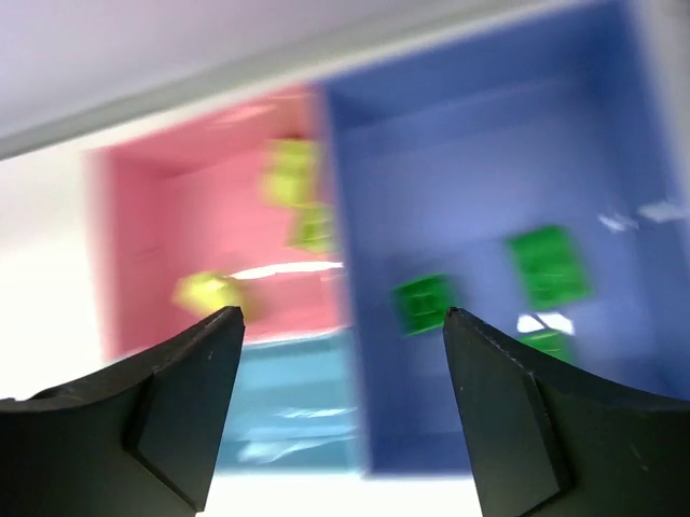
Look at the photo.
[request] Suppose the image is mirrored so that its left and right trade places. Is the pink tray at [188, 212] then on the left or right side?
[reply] right
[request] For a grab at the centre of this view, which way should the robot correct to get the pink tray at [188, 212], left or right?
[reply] left
